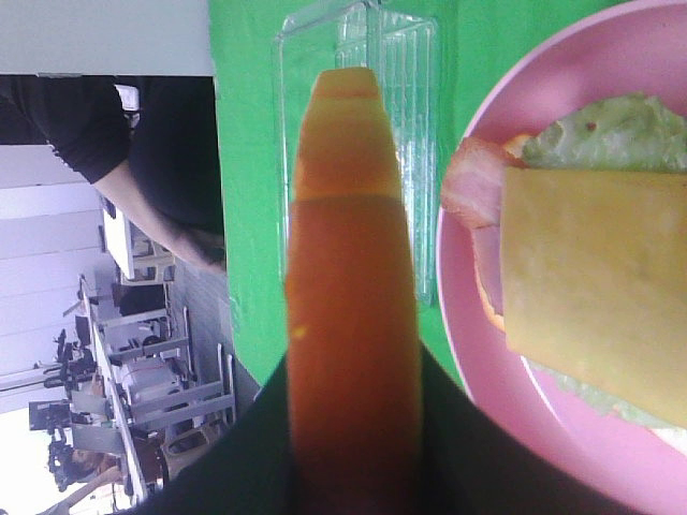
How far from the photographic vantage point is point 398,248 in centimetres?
8.0

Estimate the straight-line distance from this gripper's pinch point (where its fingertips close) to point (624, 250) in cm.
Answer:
11.9

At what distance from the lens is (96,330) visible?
3.912m

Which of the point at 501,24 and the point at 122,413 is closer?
the point at 501,24

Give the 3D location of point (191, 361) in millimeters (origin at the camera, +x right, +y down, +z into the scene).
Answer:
(-1174, 952, 4177)

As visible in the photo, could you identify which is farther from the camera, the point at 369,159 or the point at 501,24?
the point at 501,24

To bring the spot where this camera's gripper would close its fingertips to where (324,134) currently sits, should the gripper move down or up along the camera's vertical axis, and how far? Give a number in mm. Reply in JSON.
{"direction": "up", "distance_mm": 50}

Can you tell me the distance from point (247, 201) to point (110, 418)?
123.59 inches

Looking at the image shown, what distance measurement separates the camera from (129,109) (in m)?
0.865

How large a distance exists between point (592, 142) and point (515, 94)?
0.045m

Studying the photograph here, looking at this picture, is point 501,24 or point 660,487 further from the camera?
point 501,24

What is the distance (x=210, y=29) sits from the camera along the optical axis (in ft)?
2.128

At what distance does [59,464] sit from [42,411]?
435 millimetres

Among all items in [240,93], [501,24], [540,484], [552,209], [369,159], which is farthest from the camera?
[240,93]

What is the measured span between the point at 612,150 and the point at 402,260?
14.3cm

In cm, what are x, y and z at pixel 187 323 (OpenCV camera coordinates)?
(-120.7, 66.1, 417.2)

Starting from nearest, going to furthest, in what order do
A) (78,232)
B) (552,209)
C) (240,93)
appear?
(552,209) → (240,93) → (78,232)

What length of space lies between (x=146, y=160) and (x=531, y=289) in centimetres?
74.5

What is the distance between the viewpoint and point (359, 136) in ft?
0.310

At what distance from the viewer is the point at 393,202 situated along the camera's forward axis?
8.4cm

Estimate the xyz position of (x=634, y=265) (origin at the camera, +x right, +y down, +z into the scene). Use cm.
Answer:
(9.8, 0.9, 18.2)

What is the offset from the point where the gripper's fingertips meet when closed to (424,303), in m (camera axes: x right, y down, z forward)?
(0.051, 0.010, 0.218)

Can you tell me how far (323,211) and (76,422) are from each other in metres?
3.878

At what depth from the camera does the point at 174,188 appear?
2.822 feet

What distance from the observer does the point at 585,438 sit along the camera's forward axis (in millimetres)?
238

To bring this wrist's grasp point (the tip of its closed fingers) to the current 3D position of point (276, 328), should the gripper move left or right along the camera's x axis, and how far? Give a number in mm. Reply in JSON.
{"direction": "left", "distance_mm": 73}

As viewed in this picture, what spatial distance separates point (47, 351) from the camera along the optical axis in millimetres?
4395
